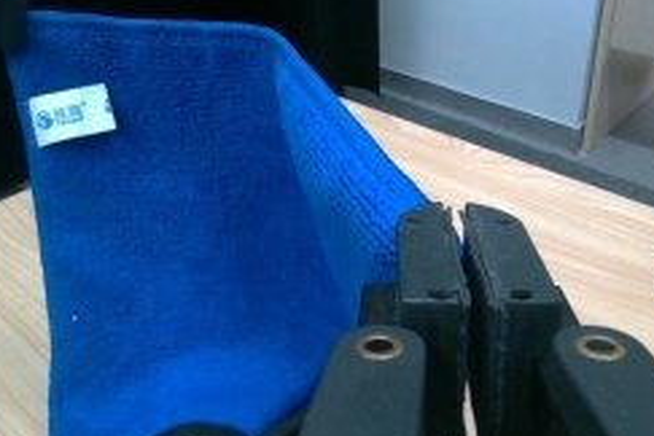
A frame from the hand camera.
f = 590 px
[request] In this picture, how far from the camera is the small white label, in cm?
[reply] Maybe 25.1 cm.
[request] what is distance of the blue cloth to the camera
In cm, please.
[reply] About 26.9 cm.
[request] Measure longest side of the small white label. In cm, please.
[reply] Somewhere around 3.3 cm.
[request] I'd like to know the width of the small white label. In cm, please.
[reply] Around 1.9 cm, I'd say.
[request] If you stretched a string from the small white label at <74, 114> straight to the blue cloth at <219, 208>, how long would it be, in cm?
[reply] Somewhere around 7.2 cm.
